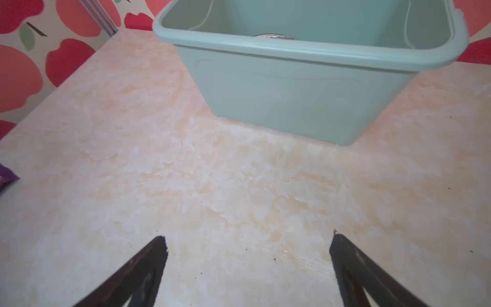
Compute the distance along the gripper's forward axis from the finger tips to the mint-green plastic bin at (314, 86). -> 17.1 cm
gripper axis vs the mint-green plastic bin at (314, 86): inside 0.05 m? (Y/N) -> N
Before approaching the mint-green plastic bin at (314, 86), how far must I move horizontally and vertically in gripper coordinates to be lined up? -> right 9.0 cm, up 5.2 cm
